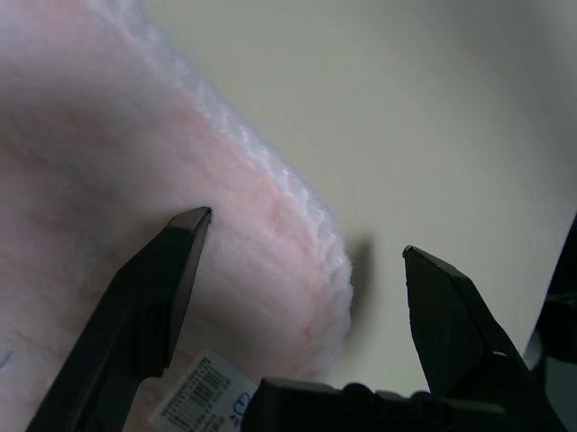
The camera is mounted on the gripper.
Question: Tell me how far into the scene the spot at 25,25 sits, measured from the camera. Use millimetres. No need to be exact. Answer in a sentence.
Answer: That's 112 millimetres.

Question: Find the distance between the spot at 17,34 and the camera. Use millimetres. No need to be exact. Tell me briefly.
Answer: 112 millimetres from the camera.

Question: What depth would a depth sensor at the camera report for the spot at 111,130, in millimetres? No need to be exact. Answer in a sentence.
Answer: It's 122 millimetres away.

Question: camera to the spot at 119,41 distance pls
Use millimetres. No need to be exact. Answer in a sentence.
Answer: Its depth is about 119 millimetres.

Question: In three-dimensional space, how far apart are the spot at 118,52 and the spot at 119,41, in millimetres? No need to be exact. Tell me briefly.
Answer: About 4 millimetres.

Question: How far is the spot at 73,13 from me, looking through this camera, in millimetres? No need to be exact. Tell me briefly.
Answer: 115 millimetres.

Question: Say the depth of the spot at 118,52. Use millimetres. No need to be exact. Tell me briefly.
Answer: Estimated at 120 millimetres.

